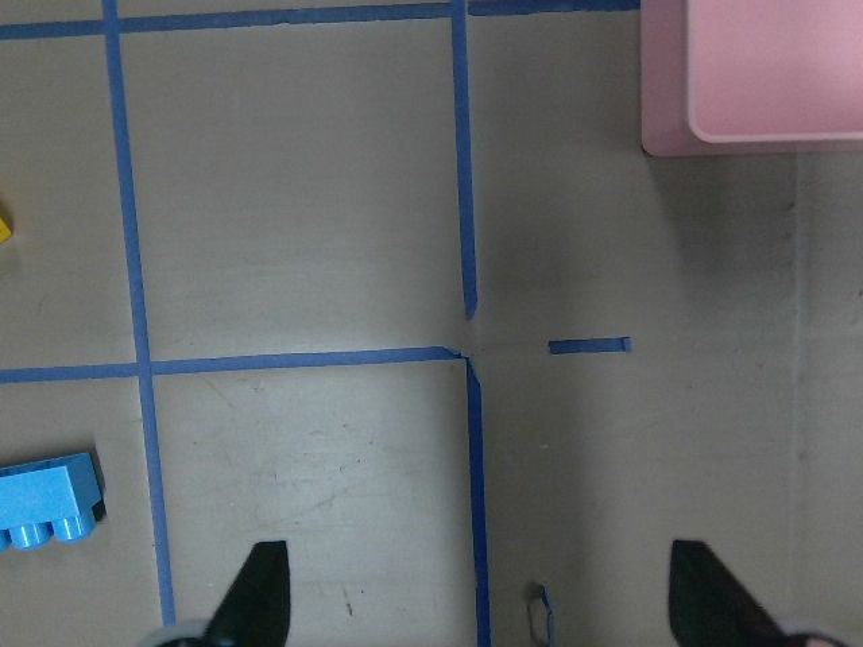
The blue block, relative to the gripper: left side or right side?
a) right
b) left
b
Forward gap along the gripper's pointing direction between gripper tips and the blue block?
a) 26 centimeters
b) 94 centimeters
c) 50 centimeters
a
